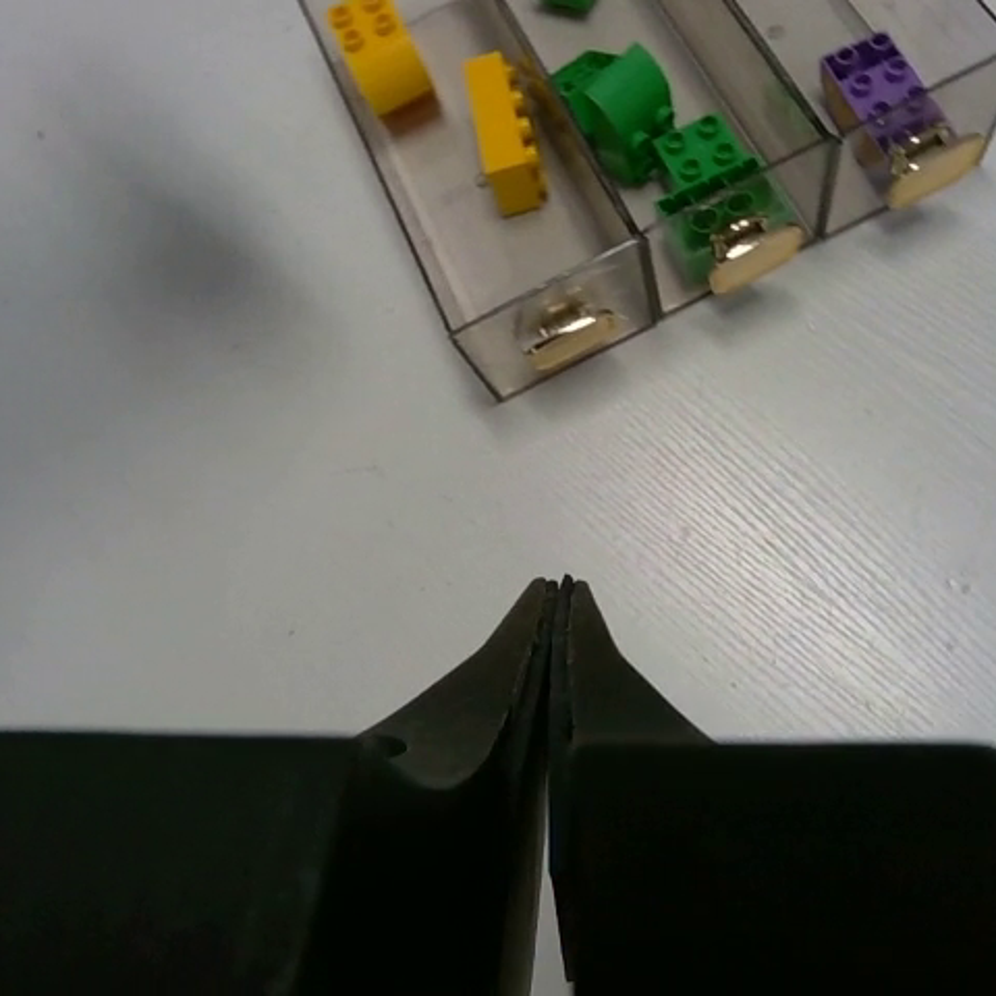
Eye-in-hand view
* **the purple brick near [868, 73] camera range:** 344 mm
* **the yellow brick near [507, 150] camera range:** 353 mm
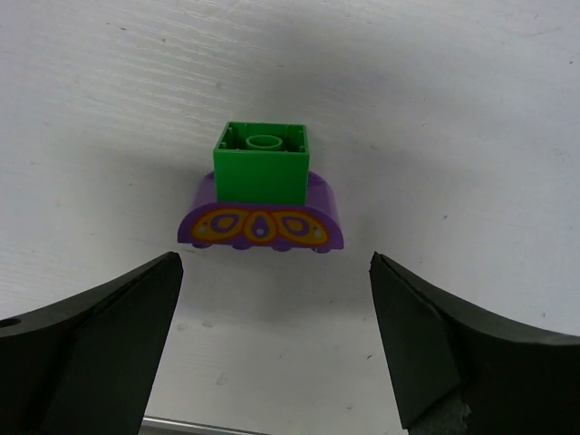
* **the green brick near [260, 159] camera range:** 117 mm
